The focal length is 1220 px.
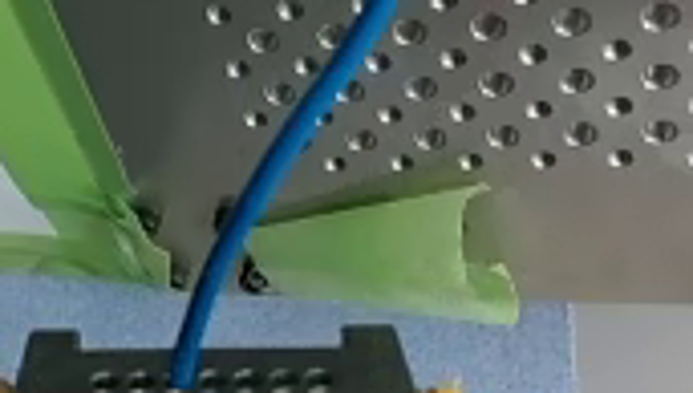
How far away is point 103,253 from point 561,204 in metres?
0.159

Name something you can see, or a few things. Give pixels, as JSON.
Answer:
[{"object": "blue cable", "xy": [342, 62]}]

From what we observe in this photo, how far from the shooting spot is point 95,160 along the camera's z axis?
386 mm

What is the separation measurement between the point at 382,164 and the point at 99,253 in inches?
4.65

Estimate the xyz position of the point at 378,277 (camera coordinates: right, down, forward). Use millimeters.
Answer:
(10, 26, 398)

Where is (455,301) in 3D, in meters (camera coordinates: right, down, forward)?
(0.035, 0.034, 0.399)

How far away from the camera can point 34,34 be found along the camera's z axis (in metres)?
0.347

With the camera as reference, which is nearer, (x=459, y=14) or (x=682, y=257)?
(x=459, y=14)

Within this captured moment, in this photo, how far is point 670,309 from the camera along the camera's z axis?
0.448 meters

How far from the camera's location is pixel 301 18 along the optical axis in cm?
32.8

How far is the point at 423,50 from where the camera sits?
1.084 ft

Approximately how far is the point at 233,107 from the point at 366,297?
8.7 centimetres

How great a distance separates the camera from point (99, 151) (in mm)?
384

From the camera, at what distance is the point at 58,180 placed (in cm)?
39.9

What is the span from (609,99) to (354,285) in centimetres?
11.0

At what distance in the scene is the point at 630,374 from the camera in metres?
0.488

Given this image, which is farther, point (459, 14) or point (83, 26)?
point (83, 26)
